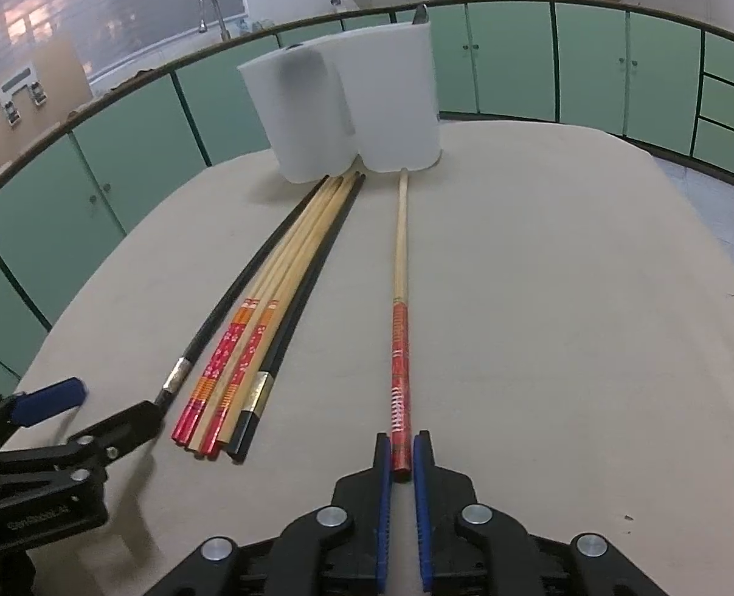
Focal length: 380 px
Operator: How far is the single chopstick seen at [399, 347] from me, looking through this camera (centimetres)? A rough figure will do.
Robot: 15 centimetres
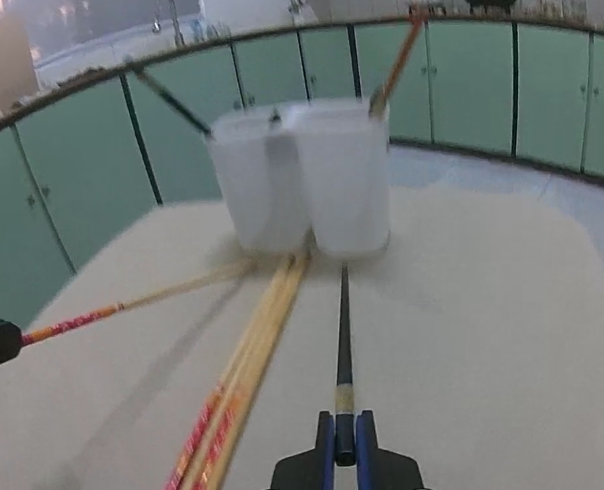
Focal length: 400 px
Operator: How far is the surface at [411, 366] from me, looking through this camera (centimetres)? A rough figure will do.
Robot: 23 centimetres
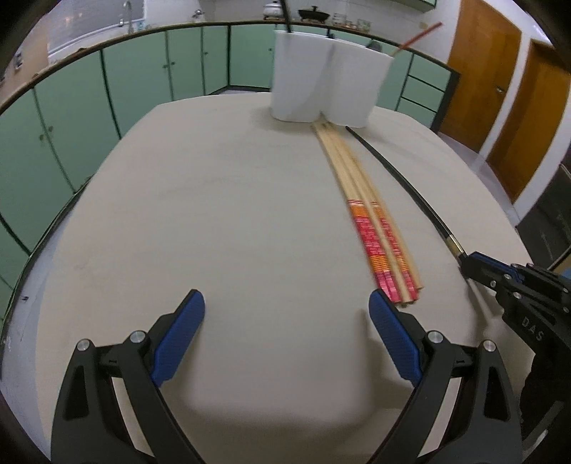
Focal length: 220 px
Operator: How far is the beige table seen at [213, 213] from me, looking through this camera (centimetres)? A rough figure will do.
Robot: 16 centimetres
